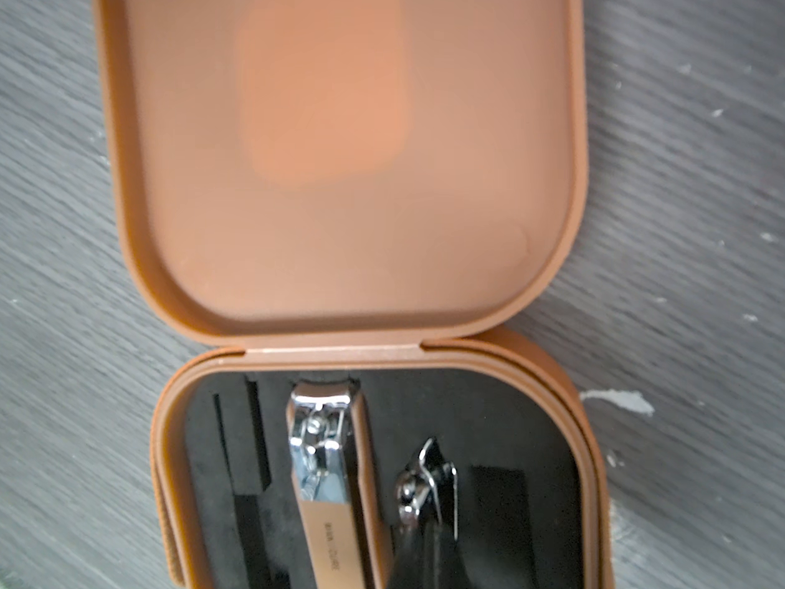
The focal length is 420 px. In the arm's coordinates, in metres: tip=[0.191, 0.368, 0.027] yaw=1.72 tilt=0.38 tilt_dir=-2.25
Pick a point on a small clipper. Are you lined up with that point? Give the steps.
Small clipper: at (426, 480)
Going straight down, the gripper lands at: (458, 500)
Gap right in the picture ≈ -0.002 m
Gap up in the picture ≈ 0.018 m
Picture right, in the arm's axes = (cos(yaw), sin(yaw)) = (cos(1.72), sin(1.72)) = (-0.149, 0.989)
Picture up, in the arm's axes = (-sin(yaw), cos(yaw)) = (-0.989, -0.149)
Move = gap right · picture right + gap up · picture up = -0.002 · (-0.149, 0.989) + 0.018 · (-0.989, -0.149) = (-0.018, -0.005) m
Target = tip + move = (0.191, 0.368) + (-0.018, -0.005) = (0.173, 0.363) m
Distance to move = √((-0.018)² + (-0.005)²) = 0.019 m
Lined up (within 0.02 m)? 0.019 < 0.02, so yes
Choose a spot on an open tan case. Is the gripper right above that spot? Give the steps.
Open tan case: at (348, 144)
Going straight down, the gripper lands at: (458, 500)
Gap right in the picture ≈ -0.023 m
Gap up in the picture ≈ 0.082 m
Picture right, in the arm's axes = (cos(yaw), sin(yaw)) = (cos(1.72), sin(1.72)) = (-0.149, 0.989)
Picture up, in the arm's axes = (-sin(yaw), cos(yaw)) = (-0.989, -0.149)
Move = gap right · picture right + gap up · picture up = -0.023 · (-0.149, 0.989) + 0.082 · (-0.989, -0.149) = (-0.078, -0.035) m
Target = tip + move = (0.191, 0.368) + (-0.078, -0.035) = (0.113, 0.333) m
Distance to move = √((-0.078)² + (-0.035)²) = 0.085 m
Lined up (within 0.02 m)? 0.085 ≥ 0.02, so no
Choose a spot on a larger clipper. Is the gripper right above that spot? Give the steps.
Larger clipper: at (328, 500)
Going straight down, the gripper lands at: (458, 500)
Gap right in the picture ≈ -0.025 m
Gap up in the picture ≈ 0.010 m
Picture right, in the arm's axes = (cos(yaw), sin(yaw)) = (cos(1.72), sin(1.72)) = (-0.149, 0.989)
Picture up, in the arm's axes = (-sin(yaw), cos(yaw)) = (-0.989, -0.149)
Move = gap right · picture right + gap up · picture up = -0.025 · (-0.149, 0.989) + 0.010 · (-0.989, -0.149) = (-0.006, -0.026) m
Target = tip + move = (0.191, 0.368) + (-0.006, -0.026) = (0.185, 0.342) m
Distance to move = √((-0.006)² + (-0.026)²) = 0.027 m
Lined up (within 0.02 m)? 0.027 ≥ 0.02, so no
